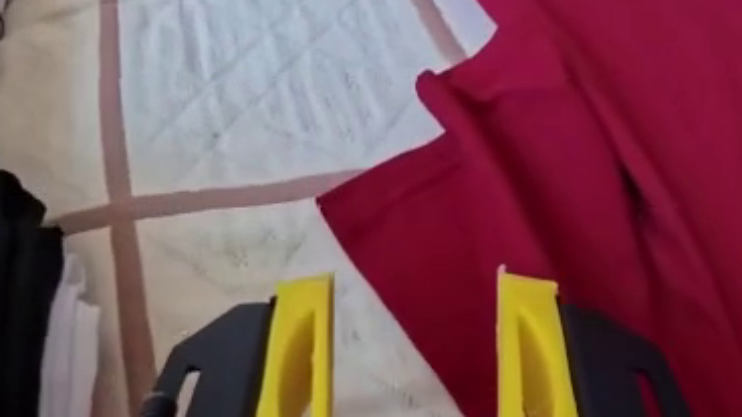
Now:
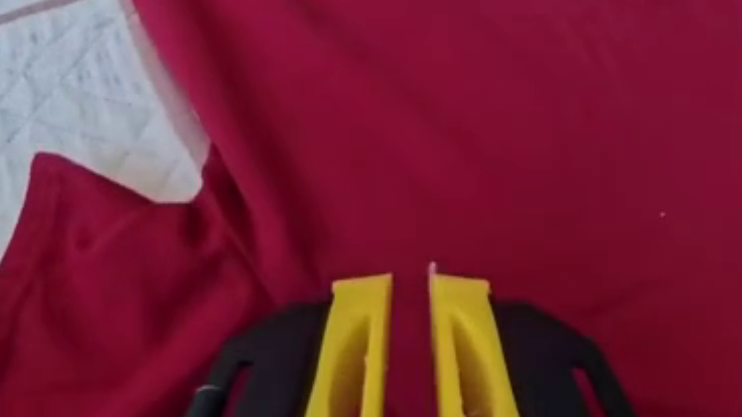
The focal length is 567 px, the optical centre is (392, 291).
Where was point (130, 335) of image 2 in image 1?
[425, 263]
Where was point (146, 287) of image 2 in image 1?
[444, 221]
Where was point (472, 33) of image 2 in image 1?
[716, 41]
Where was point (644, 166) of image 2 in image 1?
out of view
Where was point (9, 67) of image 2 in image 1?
out of view
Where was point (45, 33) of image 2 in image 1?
out of view
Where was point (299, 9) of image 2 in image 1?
out of view
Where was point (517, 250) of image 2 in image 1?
out of view
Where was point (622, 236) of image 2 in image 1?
out of view
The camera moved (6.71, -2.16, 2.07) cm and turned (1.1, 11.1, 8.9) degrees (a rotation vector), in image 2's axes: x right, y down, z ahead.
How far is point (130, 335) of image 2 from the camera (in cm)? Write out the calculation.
Match in image 1: (425, 263)
Lens distortion: too large to triangulate
Estimated depth ≈ 19.9 cm
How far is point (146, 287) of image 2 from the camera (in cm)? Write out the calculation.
Match in image 1: (444, 221)
Lens distortion: too large to triangulate
Estimated depth ≈ 20.5 cm
